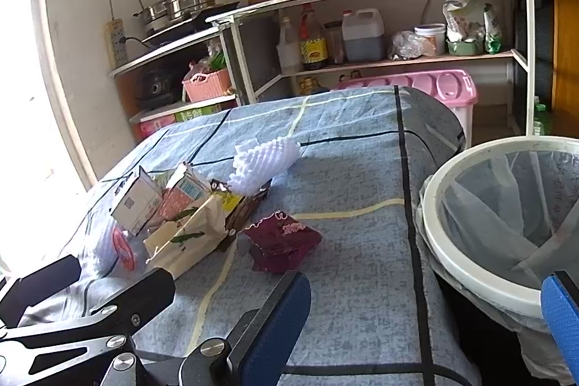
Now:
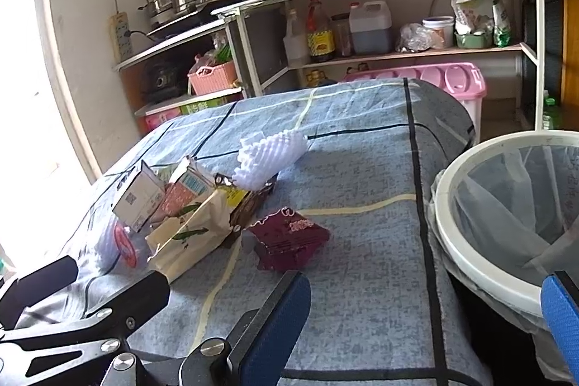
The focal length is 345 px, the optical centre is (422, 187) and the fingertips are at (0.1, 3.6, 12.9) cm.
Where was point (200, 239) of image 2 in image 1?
[197, 242]
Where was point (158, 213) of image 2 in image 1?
[156, 217]
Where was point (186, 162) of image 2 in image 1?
[183, 168]
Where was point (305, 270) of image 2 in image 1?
[300, 271]
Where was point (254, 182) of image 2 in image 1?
[248, 188]
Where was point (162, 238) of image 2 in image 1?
[160, 242]
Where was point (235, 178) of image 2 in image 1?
[230, 184]
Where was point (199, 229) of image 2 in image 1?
[196, 232]
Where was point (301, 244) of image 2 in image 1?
[293, 247]
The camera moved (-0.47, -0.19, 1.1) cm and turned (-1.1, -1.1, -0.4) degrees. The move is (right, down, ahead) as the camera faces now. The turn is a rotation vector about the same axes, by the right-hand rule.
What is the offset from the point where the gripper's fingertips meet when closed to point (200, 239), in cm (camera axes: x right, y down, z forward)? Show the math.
In image 1: (197, 242)
Lens distortion: too large to triangulate
Estimated depth ≈ 24.1 cm
Right of the camera ≈ -18.5 cm
Down from the camera ≈ 4.4 cm
Offset = (right, down, depth) − fingertips = (-18.5, 4.4, 24.1) − (0.1, 3.6, 12.9) = (-18.6, 0.8, 11.2) cm
Between the fingers? no
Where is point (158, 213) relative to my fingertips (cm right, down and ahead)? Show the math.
In image 1: (156, 217)
Lens distortion: too large to triangulate
Estimated depth ≈ 24.3 cm
Right of the camera ≈ -23.9 cm
Down from the camera ≈ 2.4 cm
Offset = (right, down, depth) − fingertips = (-23.9, 2.4, 24.3) − (0.1, 3.6, 12.9) = (-24.0, -1.2, 11.4) cm
Between the fingers? no
